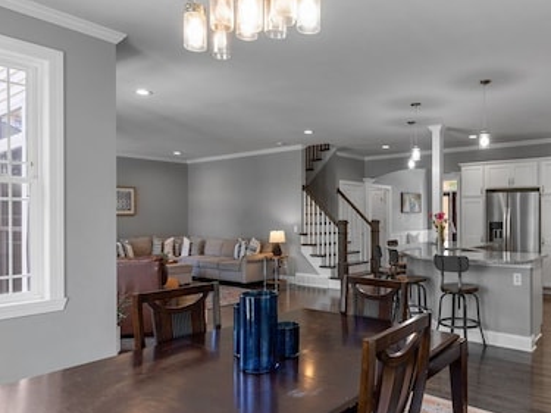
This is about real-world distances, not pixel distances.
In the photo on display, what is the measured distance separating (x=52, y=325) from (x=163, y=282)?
202 centimetres

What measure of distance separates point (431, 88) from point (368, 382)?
390cm

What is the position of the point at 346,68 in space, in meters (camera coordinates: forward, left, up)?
(3.99, -0.64, 1.23)

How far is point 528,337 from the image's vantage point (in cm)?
398

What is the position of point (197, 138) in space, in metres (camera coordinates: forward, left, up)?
(8.01, 1.26, 1.14)

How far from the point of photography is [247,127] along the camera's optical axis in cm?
688

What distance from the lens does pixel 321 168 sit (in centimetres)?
899

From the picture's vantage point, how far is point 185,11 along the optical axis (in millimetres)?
1976

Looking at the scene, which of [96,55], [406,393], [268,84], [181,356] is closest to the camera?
[406,393]

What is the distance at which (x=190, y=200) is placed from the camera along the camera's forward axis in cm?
1103

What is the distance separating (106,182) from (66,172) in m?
0.27

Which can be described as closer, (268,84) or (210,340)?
(210,340)

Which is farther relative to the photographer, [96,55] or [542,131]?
[542,131]

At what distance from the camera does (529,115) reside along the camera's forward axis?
536 cm

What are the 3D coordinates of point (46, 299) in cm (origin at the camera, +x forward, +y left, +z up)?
(321, 145, -61)

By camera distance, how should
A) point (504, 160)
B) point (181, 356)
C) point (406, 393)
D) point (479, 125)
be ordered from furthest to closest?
1. point (504, 160)
2. point (479, 125)
3. point (181, 356)
4. point (406, 393)

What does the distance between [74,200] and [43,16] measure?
119 centimetres

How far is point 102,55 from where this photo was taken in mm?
3501

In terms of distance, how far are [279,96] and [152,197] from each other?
6123 millimetres

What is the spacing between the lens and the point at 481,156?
7.72 meters

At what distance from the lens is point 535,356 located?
12.4ft

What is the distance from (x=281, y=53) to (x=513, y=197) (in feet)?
16.2

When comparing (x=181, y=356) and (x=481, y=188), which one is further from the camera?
(x=481, y=188)
